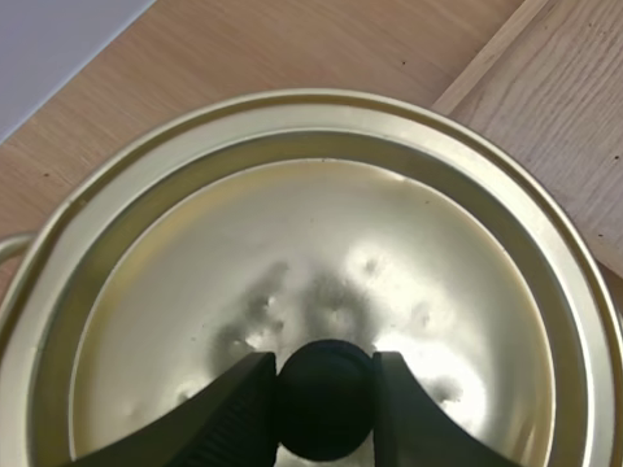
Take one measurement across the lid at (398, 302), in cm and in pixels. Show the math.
Actual size ≈ 16.5 cm
Edges: (13, 283), (616, 314)
Size in the image = sqrt((616 - 13)^2 + (314 - 283)^2) = 604 px
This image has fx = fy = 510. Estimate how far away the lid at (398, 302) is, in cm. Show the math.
Distance from the camera = focal length * actual size / size in the image = 510 * 16.5 / 604 = 13.9 cm
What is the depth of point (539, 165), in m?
0.22
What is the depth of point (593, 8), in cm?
24.4
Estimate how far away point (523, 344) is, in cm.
14.3
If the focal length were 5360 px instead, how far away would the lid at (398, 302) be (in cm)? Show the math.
Distance from the camera = focal length * actual size / size in the image = 5360 * 16.5 / 604 = 146.4 cm
